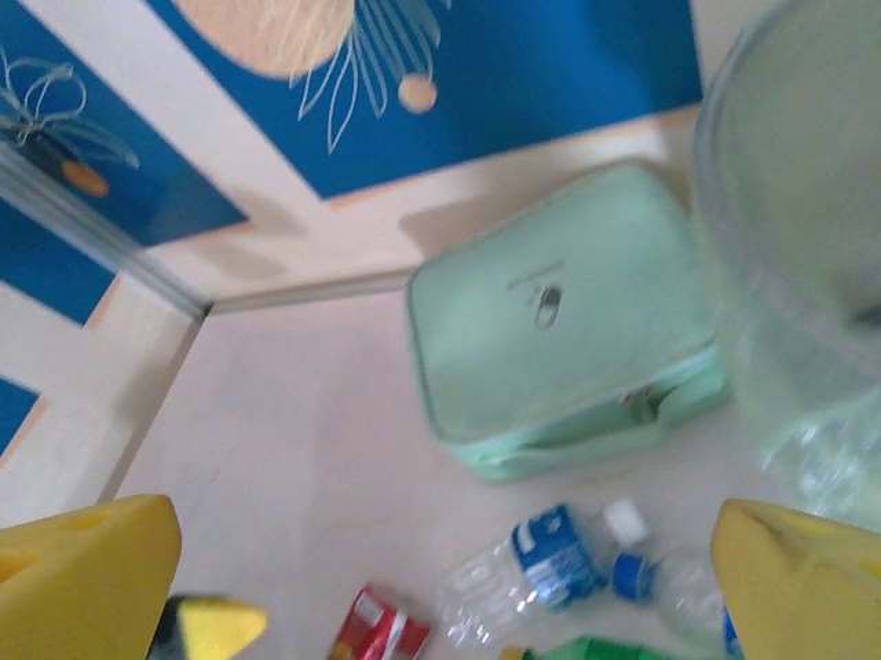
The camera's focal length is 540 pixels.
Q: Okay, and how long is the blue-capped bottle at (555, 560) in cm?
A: 15.9
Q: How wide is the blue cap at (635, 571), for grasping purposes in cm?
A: 2.5
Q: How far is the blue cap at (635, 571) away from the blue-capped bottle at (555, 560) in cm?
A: 5.3
